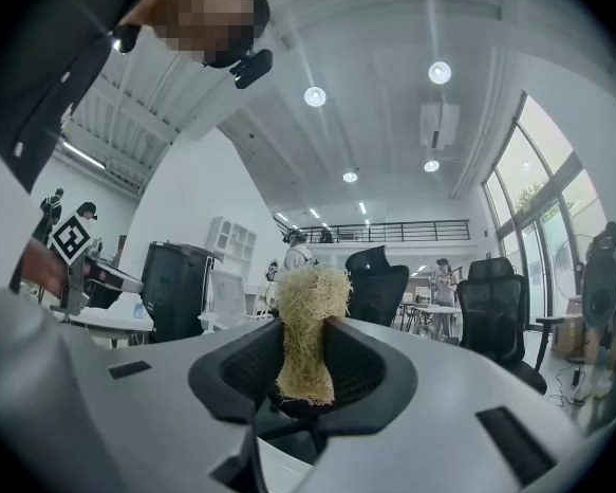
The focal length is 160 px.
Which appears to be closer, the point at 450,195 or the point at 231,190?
the point at 231,190

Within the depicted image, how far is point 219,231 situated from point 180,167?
1346mm

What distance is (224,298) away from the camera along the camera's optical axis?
129.2cm

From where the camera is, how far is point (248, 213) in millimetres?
3499

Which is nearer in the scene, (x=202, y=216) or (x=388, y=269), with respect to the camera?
(x=388, y=269)

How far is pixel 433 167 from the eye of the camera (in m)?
4.052

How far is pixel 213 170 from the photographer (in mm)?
2586

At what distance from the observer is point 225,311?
1.245m

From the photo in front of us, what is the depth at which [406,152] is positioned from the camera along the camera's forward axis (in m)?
4.402

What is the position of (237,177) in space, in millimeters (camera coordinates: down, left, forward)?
(-1520, 1567, 3161)

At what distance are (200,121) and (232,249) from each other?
2234 millimetres

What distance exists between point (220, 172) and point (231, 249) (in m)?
1.539

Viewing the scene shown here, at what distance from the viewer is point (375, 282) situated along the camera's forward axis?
2.813 ft

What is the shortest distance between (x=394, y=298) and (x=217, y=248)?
2.794 metres

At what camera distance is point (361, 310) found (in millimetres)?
859

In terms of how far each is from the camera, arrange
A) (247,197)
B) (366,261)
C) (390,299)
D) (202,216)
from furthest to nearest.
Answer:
(247,197)
(202,216)
(366,261)
(390,299)

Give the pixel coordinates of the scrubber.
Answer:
(309, 325)

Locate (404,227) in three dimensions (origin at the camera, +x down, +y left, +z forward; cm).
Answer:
(-66.5, -361.2, 544.9)
